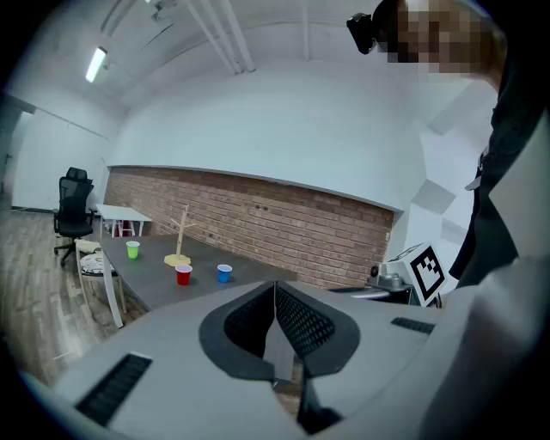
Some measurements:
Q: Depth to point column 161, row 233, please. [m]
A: 1.308 m
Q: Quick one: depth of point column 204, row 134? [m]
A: 1.095 m
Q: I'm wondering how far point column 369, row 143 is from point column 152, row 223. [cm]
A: 251.2 cm
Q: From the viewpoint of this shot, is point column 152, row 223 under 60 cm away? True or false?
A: false
